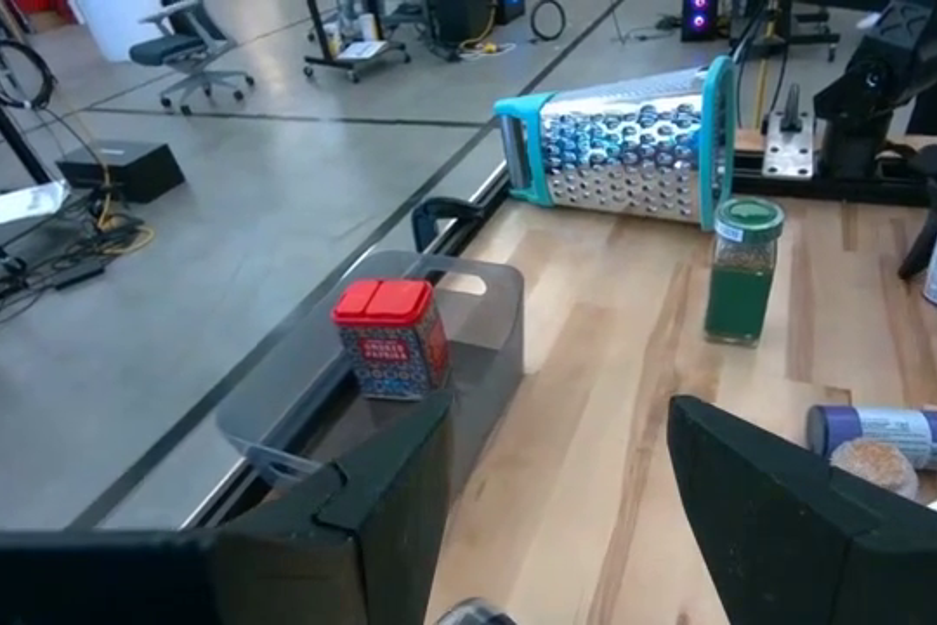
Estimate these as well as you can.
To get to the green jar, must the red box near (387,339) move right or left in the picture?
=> right
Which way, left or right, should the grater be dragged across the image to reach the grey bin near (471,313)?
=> left
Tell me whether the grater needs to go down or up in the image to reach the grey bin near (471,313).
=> down
